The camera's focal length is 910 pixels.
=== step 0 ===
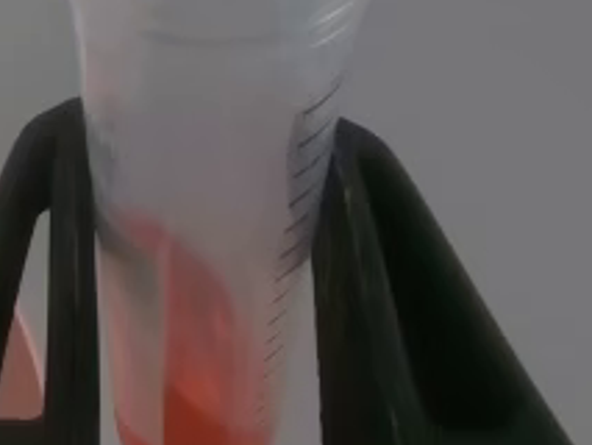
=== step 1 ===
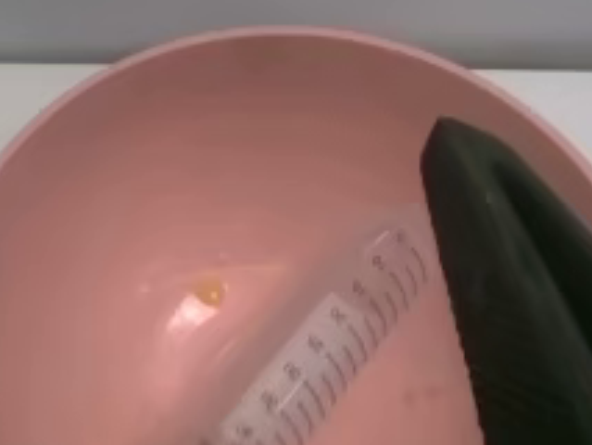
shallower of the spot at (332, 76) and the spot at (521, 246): the spot at (521, 246)
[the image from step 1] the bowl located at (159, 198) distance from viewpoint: 25 centimetres
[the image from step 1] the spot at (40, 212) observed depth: 22 centimetres
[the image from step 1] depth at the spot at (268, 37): 23 centimetres
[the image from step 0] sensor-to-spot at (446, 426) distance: 9 centimetres
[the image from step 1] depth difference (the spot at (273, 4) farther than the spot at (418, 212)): 5 centimetres
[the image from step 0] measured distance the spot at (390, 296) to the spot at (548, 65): 20 centimetres
